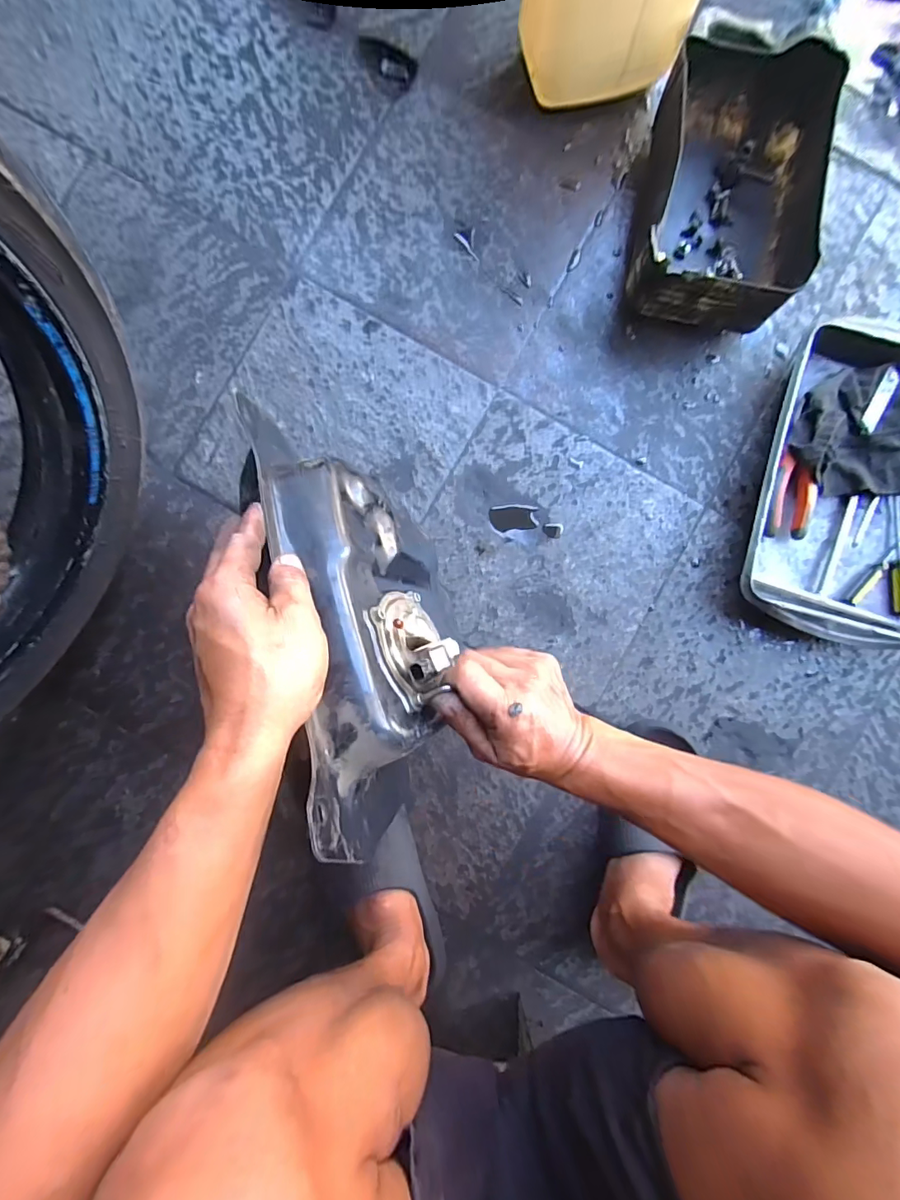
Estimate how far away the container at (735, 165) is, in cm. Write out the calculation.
Endpoints: (755, 47), (710, 331)
Real size ~ 33.3 cm
Size in the image = sqrt((755 - 710)**2 + (331 - 47)**2) = 288 px
Focal length ~ 470 px
Distance from the camera = focal length * real size / size in the image = 470 * 33.3 / 288 = 54.3 cm
